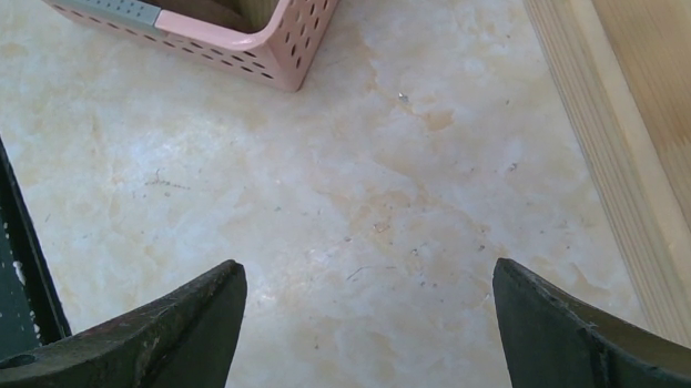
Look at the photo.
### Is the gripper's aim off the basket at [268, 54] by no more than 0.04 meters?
no

